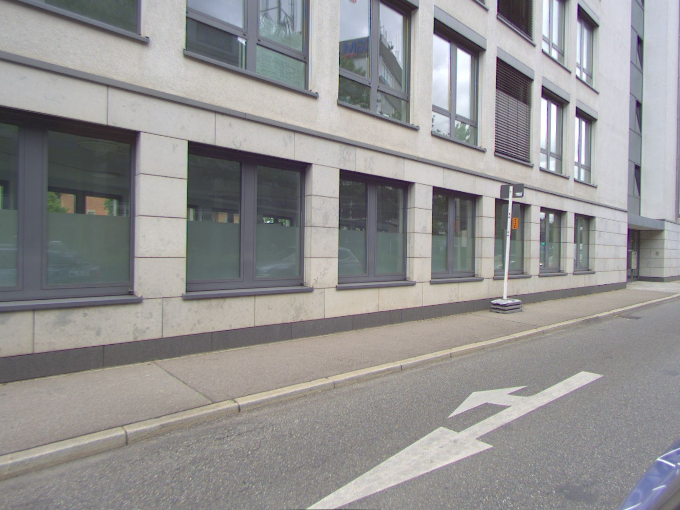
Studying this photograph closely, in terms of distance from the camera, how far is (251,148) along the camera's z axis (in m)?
6.18

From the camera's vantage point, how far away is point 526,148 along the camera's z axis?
40.0 ft

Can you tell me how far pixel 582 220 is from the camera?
15.4 m

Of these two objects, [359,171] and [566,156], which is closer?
[359,171]

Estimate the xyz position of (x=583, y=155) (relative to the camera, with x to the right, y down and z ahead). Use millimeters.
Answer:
(9350, -3672, 16349)

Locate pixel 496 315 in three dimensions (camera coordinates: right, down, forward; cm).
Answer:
(352, 131, 963)

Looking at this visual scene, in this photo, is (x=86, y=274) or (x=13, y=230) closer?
(x=13, y=230)

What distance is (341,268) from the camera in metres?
7.67

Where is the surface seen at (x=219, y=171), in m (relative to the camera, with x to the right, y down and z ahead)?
(-2.52, -1.69, 8.79)

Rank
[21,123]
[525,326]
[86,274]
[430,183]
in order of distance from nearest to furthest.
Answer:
[21,123]
[86,274]
[525,326]
[430,183]

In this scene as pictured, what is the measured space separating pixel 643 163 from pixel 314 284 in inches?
975

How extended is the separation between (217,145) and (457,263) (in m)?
6.41

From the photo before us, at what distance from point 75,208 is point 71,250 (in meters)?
0.49

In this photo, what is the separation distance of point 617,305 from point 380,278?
8.10 metres

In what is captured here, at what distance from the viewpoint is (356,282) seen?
772 centimetres

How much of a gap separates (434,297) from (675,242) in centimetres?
2237

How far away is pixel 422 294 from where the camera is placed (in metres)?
8.91

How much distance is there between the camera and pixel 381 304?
807 centimetres

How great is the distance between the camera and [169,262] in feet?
17.8

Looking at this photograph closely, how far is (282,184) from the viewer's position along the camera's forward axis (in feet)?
34.6

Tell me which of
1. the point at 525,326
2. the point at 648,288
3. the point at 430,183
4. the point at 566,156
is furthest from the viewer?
the point at 648,288

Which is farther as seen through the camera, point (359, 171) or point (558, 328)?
point (558, 328)

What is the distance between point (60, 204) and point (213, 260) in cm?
198
